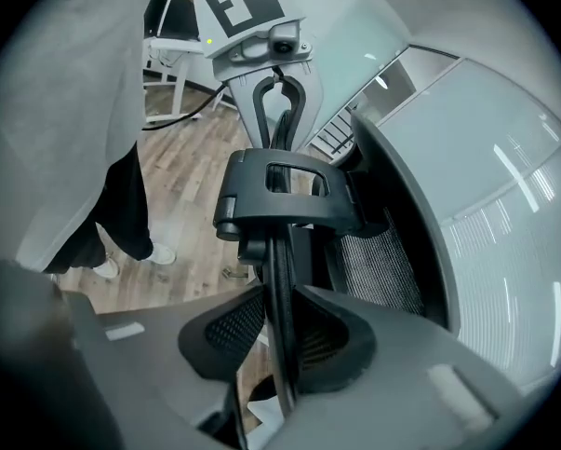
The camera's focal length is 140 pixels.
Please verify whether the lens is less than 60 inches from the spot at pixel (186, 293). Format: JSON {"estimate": true}
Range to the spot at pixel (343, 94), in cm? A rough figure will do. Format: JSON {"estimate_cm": 151}
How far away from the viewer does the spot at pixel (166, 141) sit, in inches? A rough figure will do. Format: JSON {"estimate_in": 40}
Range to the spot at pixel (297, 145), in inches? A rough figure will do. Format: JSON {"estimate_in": 6}
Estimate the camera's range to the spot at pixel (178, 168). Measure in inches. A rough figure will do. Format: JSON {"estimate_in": 40}
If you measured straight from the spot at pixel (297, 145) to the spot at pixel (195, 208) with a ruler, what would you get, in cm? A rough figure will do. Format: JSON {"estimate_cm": 110}
